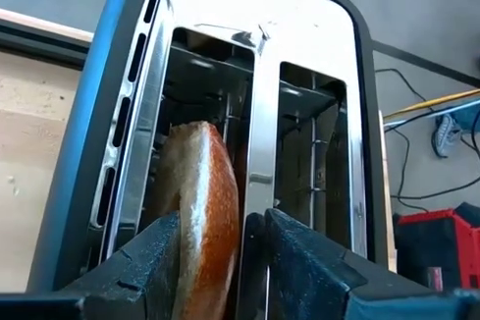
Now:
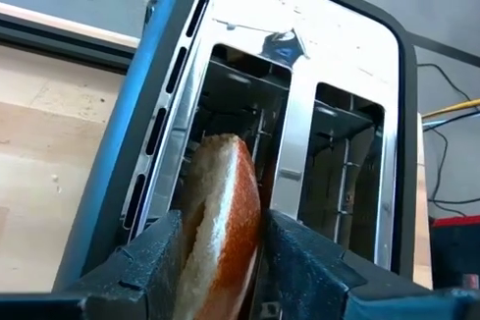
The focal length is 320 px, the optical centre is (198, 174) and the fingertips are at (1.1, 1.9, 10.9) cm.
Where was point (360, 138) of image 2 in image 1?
[325, 116]
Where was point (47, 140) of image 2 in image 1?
[2, 140]
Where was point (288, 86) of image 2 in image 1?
[251, 69]
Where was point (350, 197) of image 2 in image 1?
[322, 175]
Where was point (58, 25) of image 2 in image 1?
[11, 18]
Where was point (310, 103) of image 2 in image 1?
[275, 84]
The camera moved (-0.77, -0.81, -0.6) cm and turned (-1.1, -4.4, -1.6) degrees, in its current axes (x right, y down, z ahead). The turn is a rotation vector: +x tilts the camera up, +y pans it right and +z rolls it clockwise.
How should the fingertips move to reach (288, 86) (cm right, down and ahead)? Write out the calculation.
In image 1: (251, 69)
Lens distortion: small
Corrected for the turn = (251, 69) rotated by (1.1, 4.4, 1.6) degrees = (280, 62)
Shift in y = 62 - 86 = -24 px
Pixels from centre = 62 - 174 = -112 px
Depth = (focal length · move down - pixels from centre · move ahead) / shift = (320 · (-0.81) - (-112) · (-0.6)) / (-24) = (-259.2 - 67.2) / (-24) = -326.4 / (-24) = 13.6 cm
Right of the camera = (x - centre x) · depth / focal length = (288 - 198) · 13.6 / 320 = 3.8 cm
Down from the camera = (y - centre y) · depth / focal length = (86 - 174) · 13.6 / 320 = -3.7 cm
From the fingertips = (right, down, depth) - fingertips = (3.8, -3.7, 13.6) - (1.1, 1.9, 10.9) = (2.7, -5.6, 2.7) cm
Between the fingers? no
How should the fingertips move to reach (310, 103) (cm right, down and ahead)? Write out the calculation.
In image 1: (275, 84)
Lens distortion: small
Corrected for the turn = (275, 84) rotated by (1.1, 4.4, 1.6) degrees = (305, 78)
Shift in y = 78 - 103 = -25 px
Pixels from centre = 78 - 174 = -96 px
Depth = (focal length · move down - pixels from centre · move ahead) / shift = (320 · (-0.81) - (-96) · (-0.6)) / (-25) = (-259.2 - 57.6) / (-25) = -316.8 / (-25) = 12.7 cm
Right of the camera = (x - centre x) · depth / focal length = (310 - 198) · 12.7 / 320 = 4.4 cm
Down from the camera = (y - centre y) · depth / focal length = (103 - 174) · 12.7 / 320 = -2.8 cm
From the fingertips = (right, down, depth) - fingertips = (4.4, -2.8, 12.7) - (1.1, 1.9, 10.9) = (3.3, -4.7, 1.8) cm
Between the fingers? no
